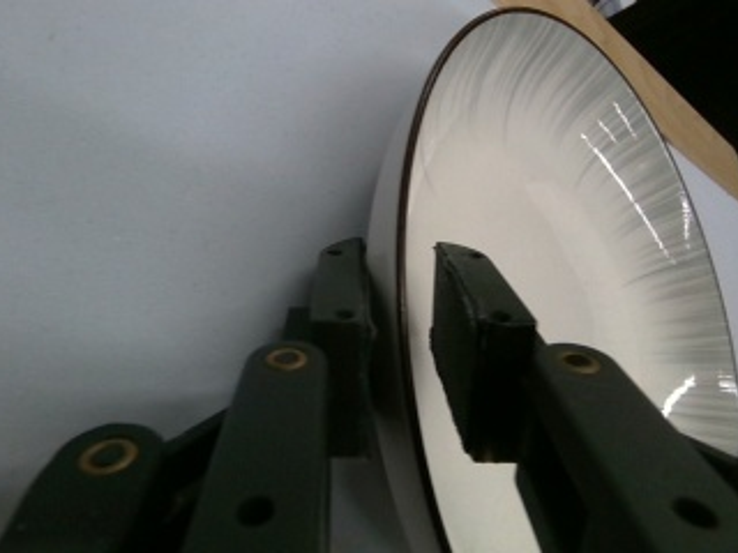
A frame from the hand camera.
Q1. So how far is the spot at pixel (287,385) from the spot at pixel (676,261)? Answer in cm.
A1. 19.4 cm

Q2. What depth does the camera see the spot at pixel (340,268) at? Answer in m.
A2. 0.094 m

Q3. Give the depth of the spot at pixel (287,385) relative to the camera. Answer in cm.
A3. 6.5 cm

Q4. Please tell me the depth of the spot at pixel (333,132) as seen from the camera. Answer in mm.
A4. 139 mm

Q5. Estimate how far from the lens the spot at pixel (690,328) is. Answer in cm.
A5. 20.5 cm

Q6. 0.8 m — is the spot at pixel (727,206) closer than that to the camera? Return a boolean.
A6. True

